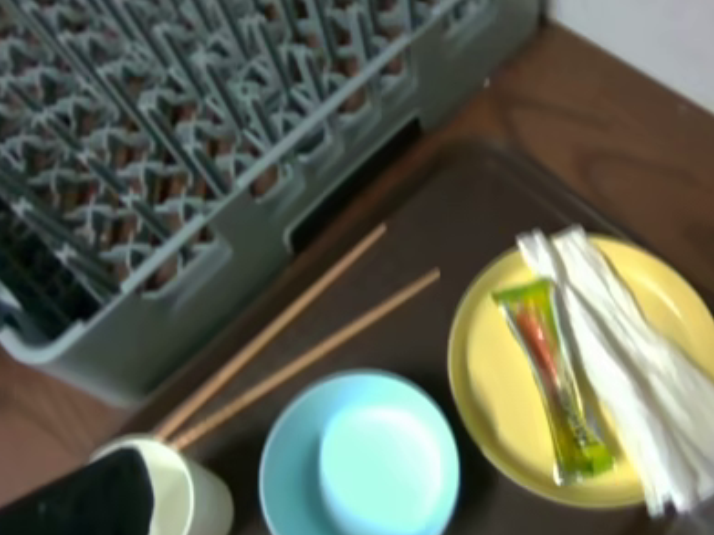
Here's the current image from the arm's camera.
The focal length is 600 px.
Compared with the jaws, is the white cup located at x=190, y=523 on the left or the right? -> left
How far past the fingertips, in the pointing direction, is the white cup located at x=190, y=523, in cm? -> roughly 16.6 cm
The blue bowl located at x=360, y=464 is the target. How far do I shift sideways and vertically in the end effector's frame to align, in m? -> 0.052 m left and 0.204 m down
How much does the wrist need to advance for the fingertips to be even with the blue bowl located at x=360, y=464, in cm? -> roughly 24.1 cm
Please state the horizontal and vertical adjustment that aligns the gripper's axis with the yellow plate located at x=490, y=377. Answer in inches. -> 1.4 in right and 6.3 in down
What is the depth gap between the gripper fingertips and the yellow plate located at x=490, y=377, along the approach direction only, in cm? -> roughly 28.1 cm
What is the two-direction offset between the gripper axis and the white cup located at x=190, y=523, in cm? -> 13.4 cm left and 18.0 cm down
